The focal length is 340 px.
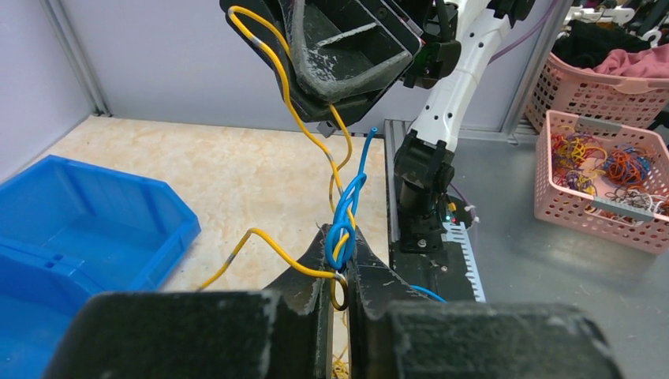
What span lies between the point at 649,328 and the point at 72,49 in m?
1.181

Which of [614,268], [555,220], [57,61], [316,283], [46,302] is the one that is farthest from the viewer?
[57,61]

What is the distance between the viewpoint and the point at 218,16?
711 mm

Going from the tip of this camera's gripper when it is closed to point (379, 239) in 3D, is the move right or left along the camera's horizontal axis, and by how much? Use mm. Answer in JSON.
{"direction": "right", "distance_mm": 64}

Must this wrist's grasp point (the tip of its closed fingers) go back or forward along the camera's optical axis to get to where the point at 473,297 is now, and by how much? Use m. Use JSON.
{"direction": "forward", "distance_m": 0.332}

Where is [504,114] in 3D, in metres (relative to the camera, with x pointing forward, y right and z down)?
(0.806, 0.391, -0.179)

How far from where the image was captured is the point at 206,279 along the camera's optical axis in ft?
1.607

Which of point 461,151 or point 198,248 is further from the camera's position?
point 461,151

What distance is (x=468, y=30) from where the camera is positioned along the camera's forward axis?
46.8cm

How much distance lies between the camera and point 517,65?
729mm

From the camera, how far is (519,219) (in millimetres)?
608

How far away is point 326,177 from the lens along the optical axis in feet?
2.214

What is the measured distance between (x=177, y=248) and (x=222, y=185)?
185mm

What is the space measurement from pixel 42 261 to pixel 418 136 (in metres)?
0.489

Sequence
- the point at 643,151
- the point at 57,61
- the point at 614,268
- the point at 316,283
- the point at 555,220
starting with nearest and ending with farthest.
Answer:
1. the point at 316,283
2. the point at 614,268
3. the point at 555,220
4. the point at 643,151
5. the point at 57,61

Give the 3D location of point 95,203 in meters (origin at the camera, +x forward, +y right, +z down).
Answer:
(0.539, -0.392, 0.022)

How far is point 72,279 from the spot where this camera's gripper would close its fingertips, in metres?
0.361

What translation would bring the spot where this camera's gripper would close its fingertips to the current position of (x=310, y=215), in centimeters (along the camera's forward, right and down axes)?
(44.9, -5.2, 2.5)

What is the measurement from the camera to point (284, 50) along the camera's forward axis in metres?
0.133

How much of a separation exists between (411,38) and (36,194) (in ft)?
1.903

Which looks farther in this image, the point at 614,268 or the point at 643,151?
the point at 643,151

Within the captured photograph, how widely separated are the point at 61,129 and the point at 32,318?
1.668 ft

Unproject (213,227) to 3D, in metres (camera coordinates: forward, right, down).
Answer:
(0.563, -0.210, 0.063)

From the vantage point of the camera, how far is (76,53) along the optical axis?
767 mm

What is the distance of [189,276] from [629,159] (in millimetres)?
823

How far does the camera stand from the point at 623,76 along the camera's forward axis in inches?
28.20

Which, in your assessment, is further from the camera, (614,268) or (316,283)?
(614,268)
